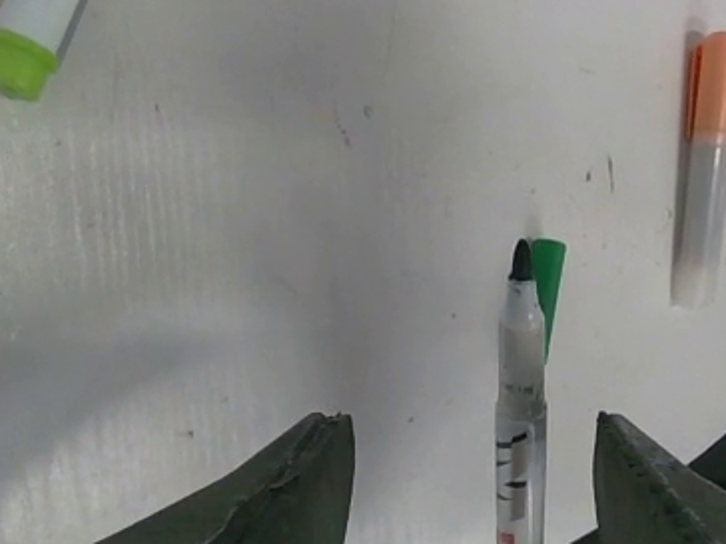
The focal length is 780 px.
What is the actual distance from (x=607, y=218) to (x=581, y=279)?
0.028 meters

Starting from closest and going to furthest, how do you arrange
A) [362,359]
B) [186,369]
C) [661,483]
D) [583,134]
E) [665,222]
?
1. [661,483]
2. [186,369]
3. [362,359]
4. [583,134]
5. [665,222]

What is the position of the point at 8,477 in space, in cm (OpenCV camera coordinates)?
(-6.4, 3.8, 14.8)

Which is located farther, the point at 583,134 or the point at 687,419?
the point at 687,419

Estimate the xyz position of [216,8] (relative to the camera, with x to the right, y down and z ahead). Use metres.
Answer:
(-0.029, -0.053, 0.169)

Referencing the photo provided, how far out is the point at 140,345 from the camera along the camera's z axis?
0.164 meters

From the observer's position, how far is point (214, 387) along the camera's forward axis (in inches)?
6.96

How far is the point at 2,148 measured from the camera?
0.471 ft

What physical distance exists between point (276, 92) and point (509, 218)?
95 mm

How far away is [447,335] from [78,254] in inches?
4.39

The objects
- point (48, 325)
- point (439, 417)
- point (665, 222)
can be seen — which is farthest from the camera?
point (665, 222)

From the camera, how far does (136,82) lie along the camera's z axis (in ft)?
0.521

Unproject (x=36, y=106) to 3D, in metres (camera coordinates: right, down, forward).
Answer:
(-0.056, -0.028, 0.147)

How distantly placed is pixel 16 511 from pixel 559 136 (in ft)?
0.634

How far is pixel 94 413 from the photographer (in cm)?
15.8

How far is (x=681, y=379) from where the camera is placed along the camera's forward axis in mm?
355

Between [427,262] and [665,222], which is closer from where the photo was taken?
[427,262]

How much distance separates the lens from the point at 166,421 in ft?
0.556

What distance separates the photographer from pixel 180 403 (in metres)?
0.171

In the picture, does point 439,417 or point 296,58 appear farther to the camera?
point 439,417

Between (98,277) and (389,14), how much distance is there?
98 millimetres

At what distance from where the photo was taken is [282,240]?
0.610ft
